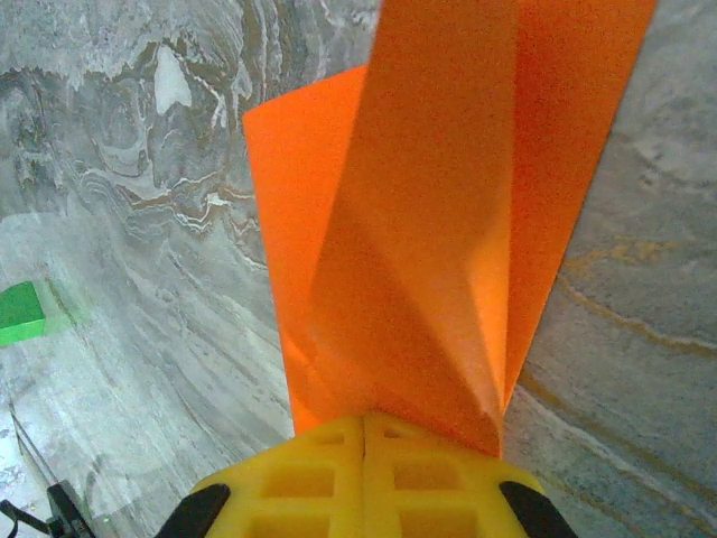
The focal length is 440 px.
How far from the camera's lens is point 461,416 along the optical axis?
74 millimetres

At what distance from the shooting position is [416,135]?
0.219ft

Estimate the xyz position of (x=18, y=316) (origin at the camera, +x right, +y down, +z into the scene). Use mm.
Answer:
(-232, 32, 295)

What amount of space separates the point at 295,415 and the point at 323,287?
0.133 feet

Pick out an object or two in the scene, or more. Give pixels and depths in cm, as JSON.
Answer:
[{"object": "folded paper", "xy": [437, 224], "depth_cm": 6.8}]

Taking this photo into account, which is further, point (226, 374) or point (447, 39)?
point (226, 374)

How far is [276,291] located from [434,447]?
0.166 ft

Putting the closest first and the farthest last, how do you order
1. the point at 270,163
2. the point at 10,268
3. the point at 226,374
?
1. the point at 270,163
2. the point at 226,374
3. the point at 10,268

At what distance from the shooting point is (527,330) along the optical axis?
6.5 cm

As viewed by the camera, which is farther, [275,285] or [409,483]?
[275,285]

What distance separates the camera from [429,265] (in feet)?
0.231

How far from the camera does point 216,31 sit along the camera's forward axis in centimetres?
10.3

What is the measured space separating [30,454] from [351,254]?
2.087 ft

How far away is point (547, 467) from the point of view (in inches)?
2.71

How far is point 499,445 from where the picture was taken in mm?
71

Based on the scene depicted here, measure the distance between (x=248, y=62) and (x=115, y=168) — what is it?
0.093m

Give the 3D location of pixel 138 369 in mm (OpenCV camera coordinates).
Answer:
(-98, 44, 191)

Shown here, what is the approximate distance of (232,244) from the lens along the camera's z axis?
11.8 cm
